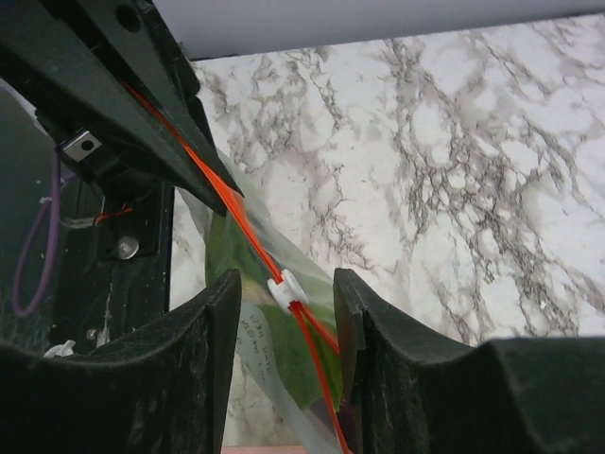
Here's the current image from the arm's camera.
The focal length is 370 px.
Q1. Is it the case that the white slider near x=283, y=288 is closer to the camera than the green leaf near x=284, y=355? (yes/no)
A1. yes

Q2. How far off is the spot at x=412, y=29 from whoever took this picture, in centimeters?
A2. 63.3

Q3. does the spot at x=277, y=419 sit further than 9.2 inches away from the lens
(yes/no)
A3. yes

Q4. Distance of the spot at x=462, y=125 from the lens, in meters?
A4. 0.509

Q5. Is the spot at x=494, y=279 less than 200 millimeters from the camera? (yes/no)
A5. no

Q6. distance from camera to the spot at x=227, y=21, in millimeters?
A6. 592

